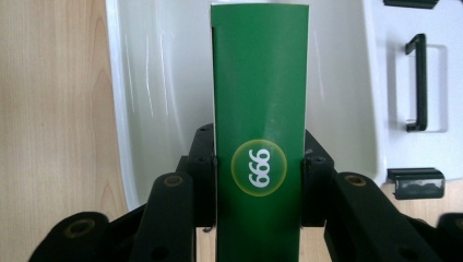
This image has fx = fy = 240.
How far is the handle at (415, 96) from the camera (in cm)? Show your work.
Physical size: about 10.4 cm
Edge pixels: (415, 35), (416, 131)
Size in the image = sqrt((416 - 415)^2 + (131 - 35)^2) = 96 px
Distance = focal length * physical size / size in the image = 240 * 10.4 / 96 = 26.0 cm
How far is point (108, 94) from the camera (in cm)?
26.4
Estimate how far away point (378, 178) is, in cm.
17.1
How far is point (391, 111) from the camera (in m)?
0.281
